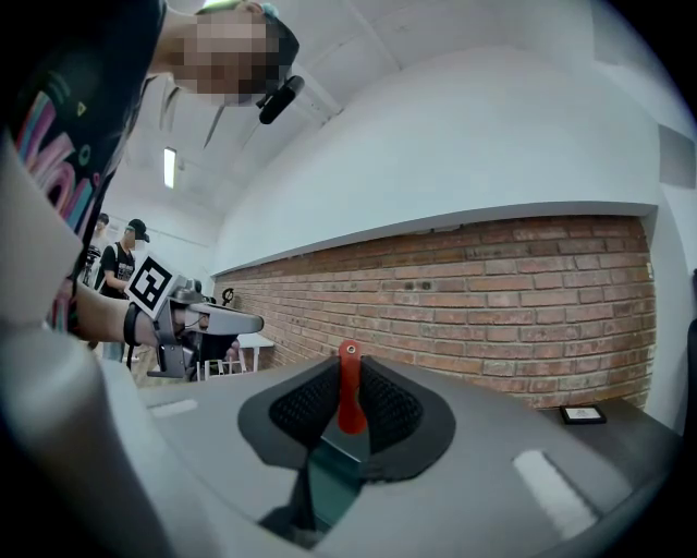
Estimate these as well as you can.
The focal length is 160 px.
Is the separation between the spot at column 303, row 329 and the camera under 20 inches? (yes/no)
no
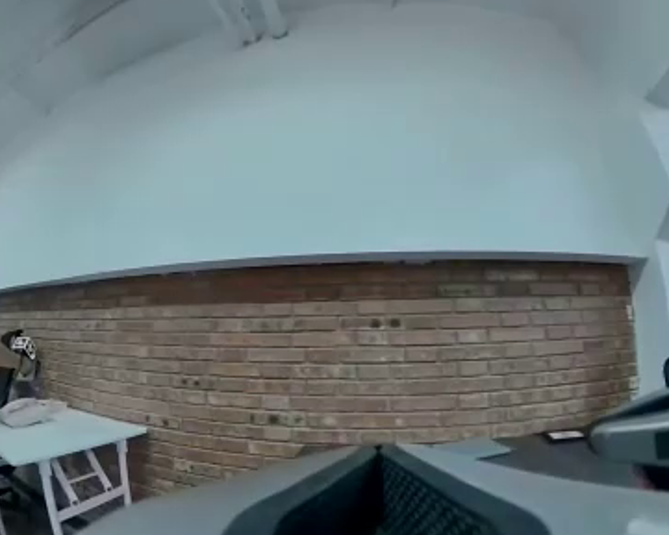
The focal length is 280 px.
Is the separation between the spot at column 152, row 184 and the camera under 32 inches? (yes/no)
no
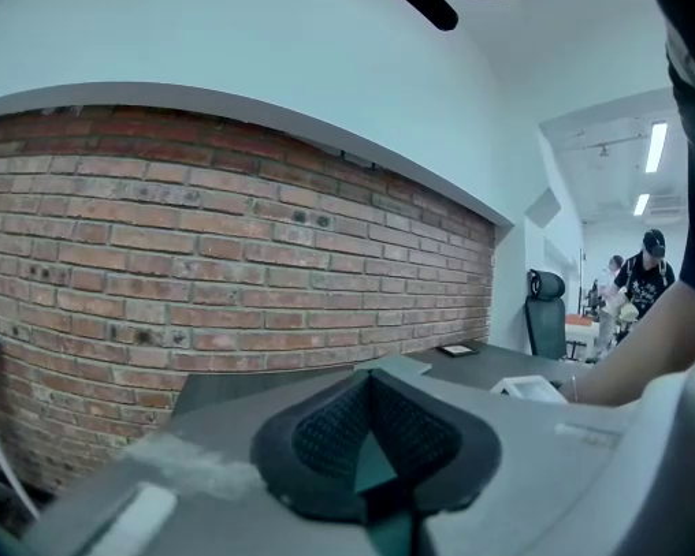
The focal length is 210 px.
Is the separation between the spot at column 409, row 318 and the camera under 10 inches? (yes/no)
no
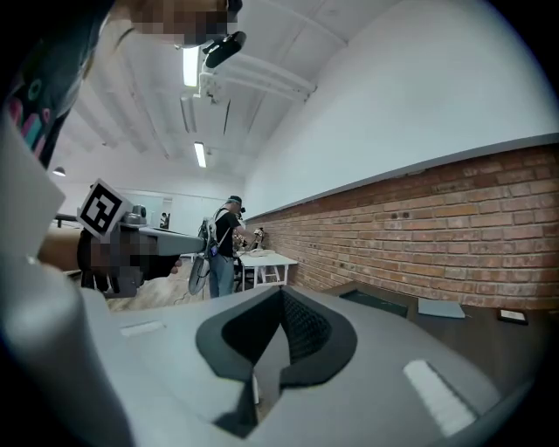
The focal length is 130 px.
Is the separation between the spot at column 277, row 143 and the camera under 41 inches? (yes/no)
no
